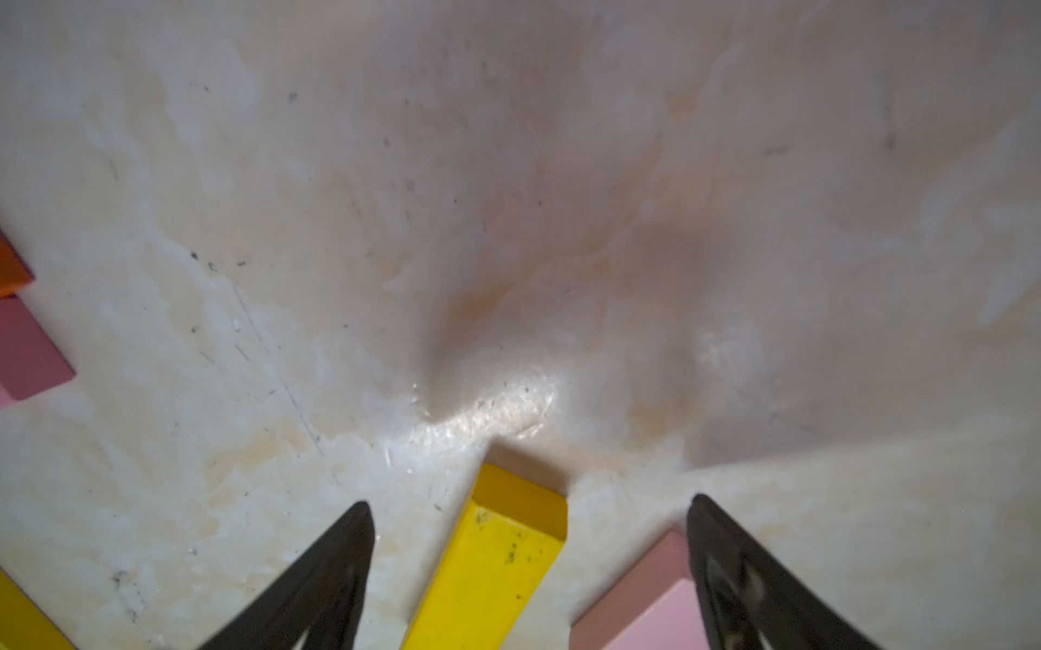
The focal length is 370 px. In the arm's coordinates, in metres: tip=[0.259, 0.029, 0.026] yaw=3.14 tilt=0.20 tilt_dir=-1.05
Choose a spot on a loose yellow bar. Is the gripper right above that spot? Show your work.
Loose yellow bar: pixel (495, 568)
Going straight down, the gripper lands at: (526, 503)
Error right in the image ~ -0.009 m
Error up in the image ~ -0.020 m
Image right, in the arm's axes = (cos(yaw), sin(yaw)) = (cos(3.14), sin(3.14)) = (-1.000, 0.002)
Image up, in the arm's axes = (-sin(yaw), cos(yaw)) = (-0.002, -1.000)
Move = error right * image right + error up * image up = -0.009 * (-1.000, 0.002) + (-0.020) * (-0.002, -1.000) = (0.009, 0.020) m
Target = tip + move = (0.259, 0.029) + (0.009, 0.020) = (0.268, 0.049) m
Length of the move = sqrt(0.009**2 + 0.020**2) = 0.022 m
Lined up (within 0.02 m)? 0.022 >= 0.02, so no
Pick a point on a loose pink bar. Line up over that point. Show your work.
Loose pink bar: pixel (648, 596)
Going straight down, the gripper lands at: (526, 503)
Error right in the image ~ 0.035 m
Error up in the image ~ -0.027 m
Image right, in the arm's axes = (cos(yaw), sin(yaw)) = (cos(3.14), sin(3.14)) = (-1.000, 0.002)
Image up, in the arm's axes = (-sin(yaw), cos(yaw)) = (-0.002, -1.000)
Move = error right * image right + error up * image up = 0.035 * (-1.000, 0.002) + (-0.027) * (-0.002, -1.000) = (-0.035, 0.027) m
Target = tip + move = (0.259, 0.029) + (-0.035, 0.027) = (0.224, 0.056) m
Length of the move = sqrt((-0.035)**2 + 0.027**2) = 0.044 m
Lined up to begin with (within 0.02 m)? 0.044 >= 0.02, so no
